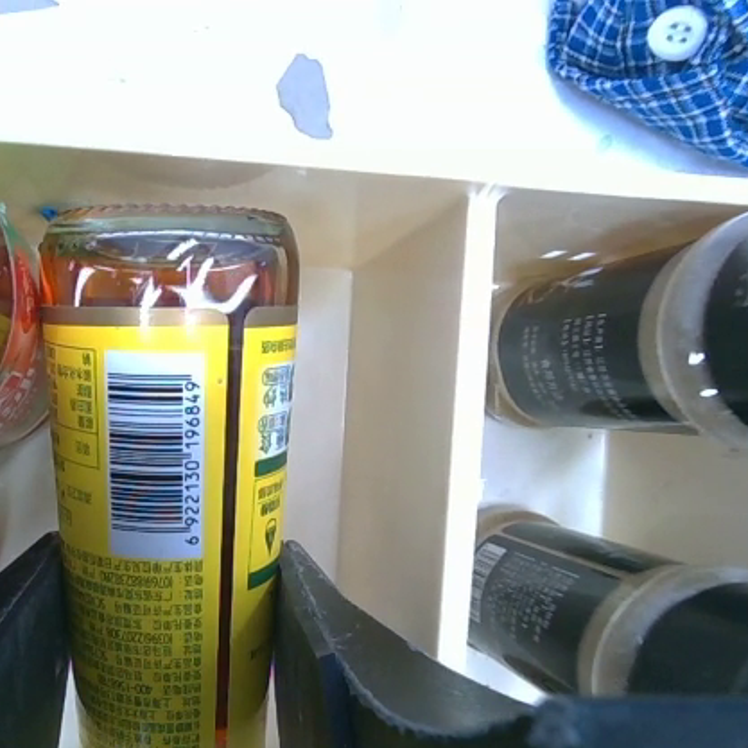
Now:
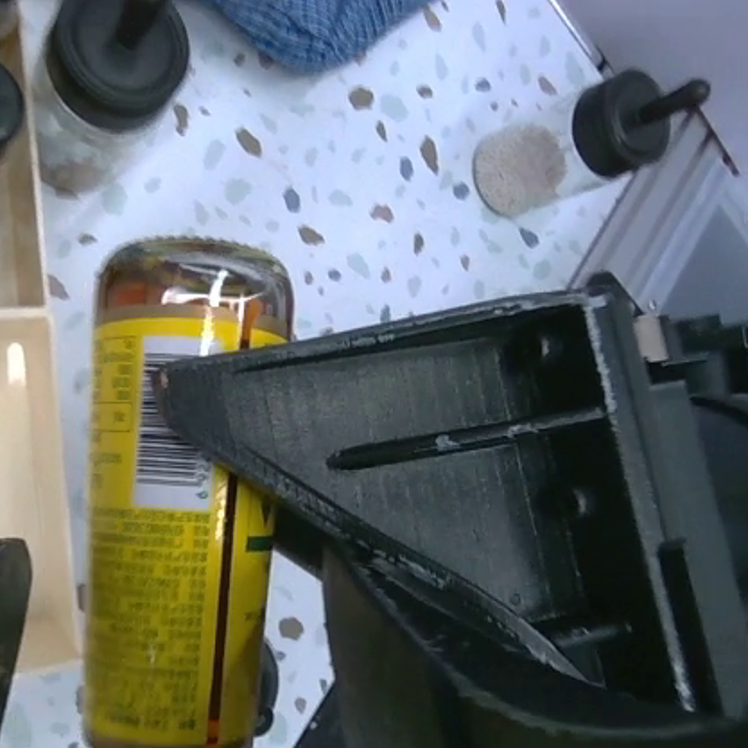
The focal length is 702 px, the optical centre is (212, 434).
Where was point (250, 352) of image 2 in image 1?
moved
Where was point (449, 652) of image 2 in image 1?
on the gripper
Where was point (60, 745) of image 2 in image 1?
out of view
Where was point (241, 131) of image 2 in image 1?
out of view
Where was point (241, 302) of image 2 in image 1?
moved
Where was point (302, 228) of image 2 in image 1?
out of view
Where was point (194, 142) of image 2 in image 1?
out of view
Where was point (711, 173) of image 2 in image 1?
out of view
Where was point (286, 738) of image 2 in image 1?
out of view
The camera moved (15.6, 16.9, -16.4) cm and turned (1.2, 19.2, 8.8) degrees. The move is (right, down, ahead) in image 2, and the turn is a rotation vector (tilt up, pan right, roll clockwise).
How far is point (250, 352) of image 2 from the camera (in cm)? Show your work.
Same point in image 1: it moved, so can't triangulate
Depth ≈ 12.9 cm
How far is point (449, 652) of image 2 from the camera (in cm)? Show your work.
Same point in image 1: it moves with the camera, so can't triangulate
Depth ≈ 8.4 cm
